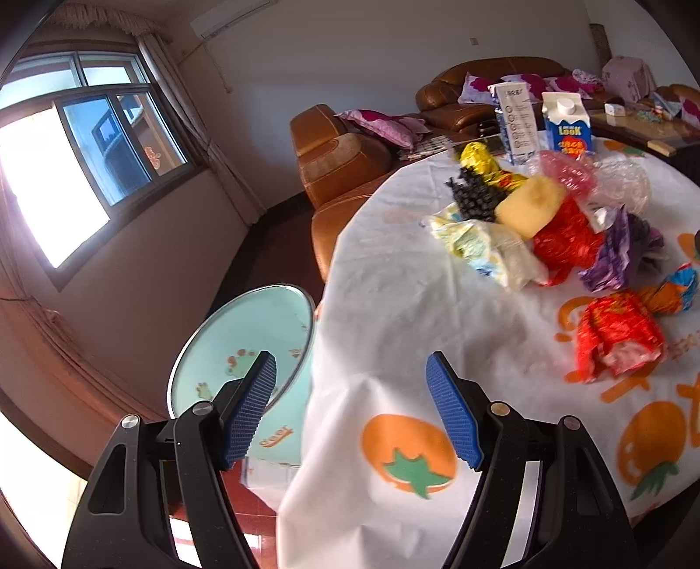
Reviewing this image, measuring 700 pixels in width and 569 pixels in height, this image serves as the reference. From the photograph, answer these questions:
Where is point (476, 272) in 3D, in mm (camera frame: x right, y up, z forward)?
(106, 13, 210)

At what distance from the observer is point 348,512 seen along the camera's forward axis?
139 millimetres

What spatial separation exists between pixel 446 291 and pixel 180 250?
67.91 inches

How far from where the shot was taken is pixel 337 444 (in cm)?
14.9

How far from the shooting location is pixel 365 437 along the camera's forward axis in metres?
0.145

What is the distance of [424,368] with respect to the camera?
14.9 cm

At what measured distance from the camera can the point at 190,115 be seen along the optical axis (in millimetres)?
1707

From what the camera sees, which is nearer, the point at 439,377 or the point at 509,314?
the point at 439,377

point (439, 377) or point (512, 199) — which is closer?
point (439, 377)

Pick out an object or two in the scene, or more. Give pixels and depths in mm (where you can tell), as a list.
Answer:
- mint-green trash bin [245, 337]: 390 mm
- pale crumpled wrapper [486, 244]: 167 mm
- yellow sponge [530, 205]: 135 mm
- pink plastic bag [564, 171]

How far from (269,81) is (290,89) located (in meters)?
0.233

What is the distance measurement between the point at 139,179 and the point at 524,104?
202.0 cm

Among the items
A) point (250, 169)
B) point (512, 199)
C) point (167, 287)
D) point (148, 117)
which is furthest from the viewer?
point (250, 169)

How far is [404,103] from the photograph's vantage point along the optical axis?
7.185 ft

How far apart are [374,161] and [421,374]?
4.015ft

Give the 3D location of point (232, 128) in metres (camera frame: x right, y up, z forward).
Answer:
(-1.157, 1.567, 2.129)

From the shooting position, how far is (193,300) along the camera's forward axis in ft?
4.755

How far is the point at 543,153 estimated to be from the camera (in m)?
0.220
